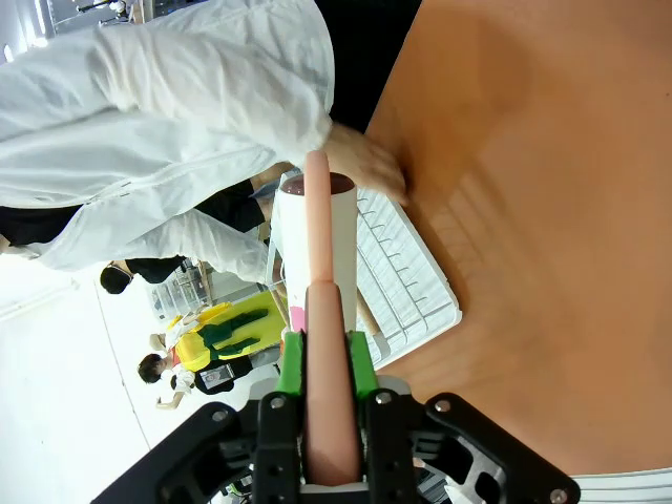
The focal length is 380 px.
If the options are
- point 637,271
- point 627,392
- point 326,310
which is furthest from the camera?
point 627,392

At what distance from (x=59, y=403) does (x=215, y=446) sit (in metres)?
5.321

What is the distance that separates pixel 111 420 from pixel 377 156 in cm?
483.2

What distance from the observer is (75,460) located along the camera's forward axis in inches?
135.97

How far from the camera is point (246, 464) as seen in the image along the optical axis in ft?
0.330

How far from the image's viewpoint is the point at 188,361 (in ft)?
8.333

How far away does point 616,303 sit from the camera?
0.291m

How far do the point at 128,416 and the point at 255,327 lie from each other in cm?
265.4

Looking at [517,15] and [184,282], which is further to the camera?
[184,282]

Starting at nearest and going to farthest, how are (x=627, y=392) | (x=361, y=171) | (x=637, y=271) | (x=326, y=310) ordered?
(x=326, y=310) → (x=637, y=271) → (x=627, y=392) → (x=361, y=171)

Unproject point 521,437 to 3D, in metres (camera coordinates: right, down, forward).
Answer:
(0.269, 0.258, 0.469)

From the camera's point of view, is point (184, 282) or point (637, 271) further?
point (184, 282)

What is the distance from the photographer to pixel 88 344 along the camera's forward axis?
13.493ft

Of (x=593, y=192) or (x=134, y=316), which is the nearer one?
(x=593, y=192)

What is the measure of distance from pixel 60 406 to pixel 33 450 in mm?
809

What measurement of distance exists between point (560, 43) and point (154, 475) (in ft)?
1.260

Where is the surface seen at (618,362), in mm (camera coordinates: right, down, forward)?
(285, 104, 301)

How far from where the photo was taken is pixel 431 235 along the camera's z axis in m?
0.525

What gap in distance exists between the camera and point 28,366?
3.728 meters

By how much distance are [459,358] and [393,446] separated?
51.4cm

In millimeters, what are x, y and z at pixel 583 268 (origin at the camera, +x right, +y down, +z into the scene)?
(240, 8, 319)

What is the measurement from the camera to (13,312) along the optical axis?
387.1cm

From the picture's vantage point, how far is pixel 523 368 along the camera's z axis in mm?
435
